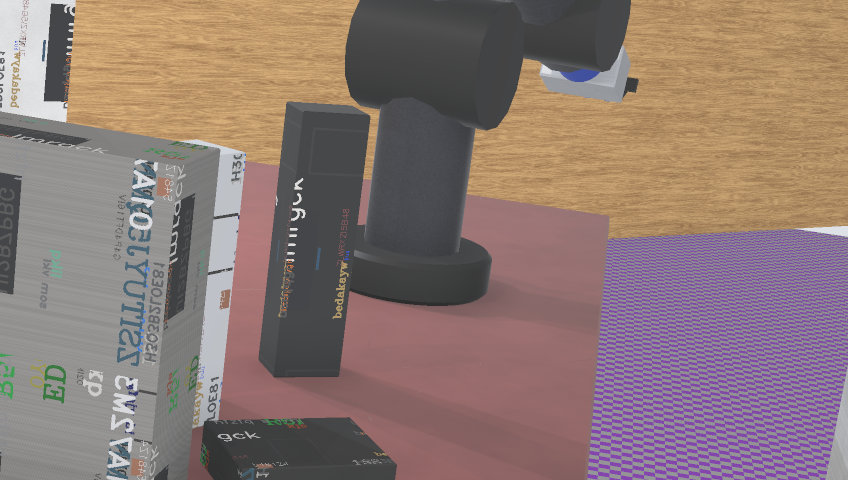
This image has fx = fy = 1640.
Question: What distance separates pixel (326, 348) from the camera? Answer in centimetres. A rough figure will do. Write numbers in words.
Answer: one hundred twelve centimetres

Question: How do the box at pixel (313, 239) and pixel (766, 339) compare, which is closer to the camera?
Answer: the box at pixel (313, 239)

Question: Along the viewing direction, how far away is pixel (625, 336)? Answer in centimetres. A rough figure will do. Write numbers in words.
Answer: three hundred eighty-four centimetres

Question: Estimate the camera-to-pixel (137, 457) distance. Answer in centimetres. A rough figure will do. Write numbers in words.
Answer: eighty-five centimetres

